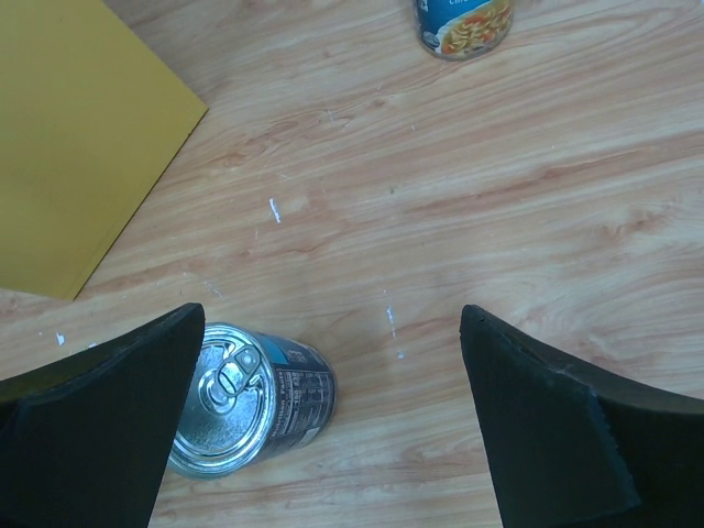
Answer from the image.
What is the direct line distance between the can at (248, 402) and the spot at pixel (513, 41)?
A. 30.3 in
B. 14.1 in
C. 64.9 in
B.

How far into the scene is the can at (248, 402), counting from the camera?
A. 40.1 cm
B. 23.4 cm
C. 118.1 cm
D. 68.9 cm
B.

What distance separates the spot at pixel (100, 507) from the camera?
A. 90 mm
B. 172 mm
A.

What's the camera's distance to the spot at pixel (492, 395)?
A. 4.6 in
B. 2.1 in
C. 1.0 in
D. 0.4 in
A.

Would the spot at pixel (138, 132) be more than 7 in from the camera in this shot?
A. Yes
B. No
A.

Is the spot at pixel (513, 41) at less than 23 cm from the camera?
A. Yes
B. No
B.

